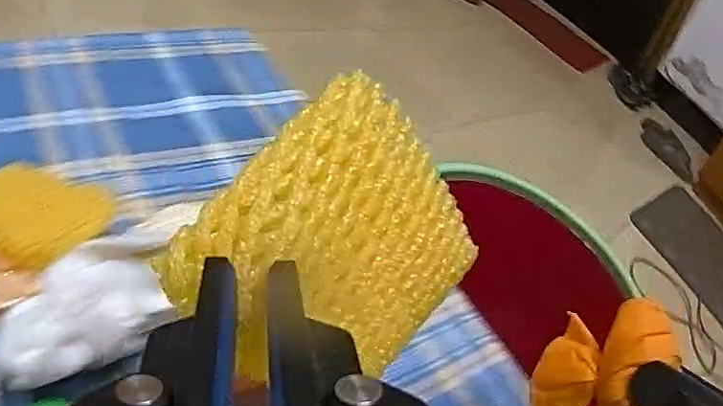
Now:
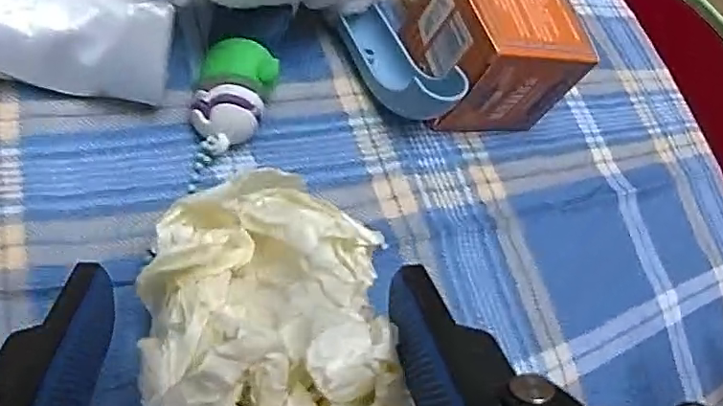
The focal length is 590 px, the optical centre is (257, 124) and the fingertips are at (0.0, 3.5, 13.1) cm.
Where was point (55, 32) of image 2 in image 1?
out of view
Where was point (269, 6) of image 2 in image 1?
[63, 378]
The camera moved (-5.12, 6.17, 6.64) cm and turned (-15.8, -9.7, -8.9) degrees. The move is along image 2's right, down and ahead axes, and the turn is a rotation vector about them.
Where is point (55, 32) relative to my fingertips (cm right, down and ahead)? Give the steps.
Same point in image 1: out of view, so can't triangulate
Depth ≈ 15.0 cm
Right of the camera ≈ -5.4 cm
Down from the camera ≈ -2.5 cm
Offset = (right, down, depth) - fingertips = (-5.4, -2.5, 15.0) - (0.0, 3.5, 13.1) = (-5.4, -6.0, 1.9) cm
Between the fingers? no
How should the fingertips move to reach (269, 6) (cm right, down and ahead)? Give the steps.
Same point in image 1: (63, 378)
Lens distortion: too large to triangulate
Depth ≈ 17.1 cm
Right of the camera = (x - centre x) × depth / focal length = (269 - 257) × 17.1 / 590 = 0.3 cm
Down from the camera = (y - centre y) × depth / focal length = (6 - 124) × 17.1 / 590 = -3.4 cm
Offset = (right, down, depth) - fingertips = (0.3, -3.4, 17.1) - (0.0, 3.5, 13.1) = (0.3, -6.9, 4.0) cm
Between the fingers? no
